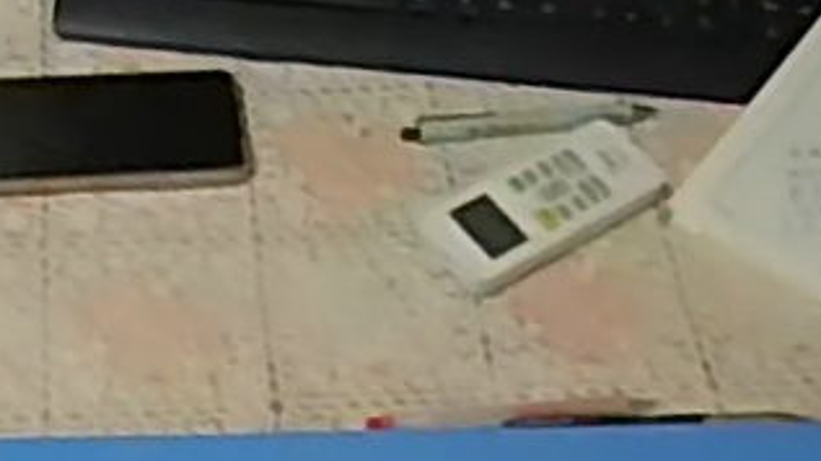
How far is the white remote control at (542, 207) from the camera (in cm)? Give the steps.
Edge pixels: (442, 260), (642, 149)
True size across the view ≈ 11.9 cm
Size in pixels = √((642 - 442)² + (260 - 149)²) = 229 px
Focal length ≈ 1590 px
Depth = focal length × true size / size in pixels = 1590 × 11.9 / 229 = 82.6 cm
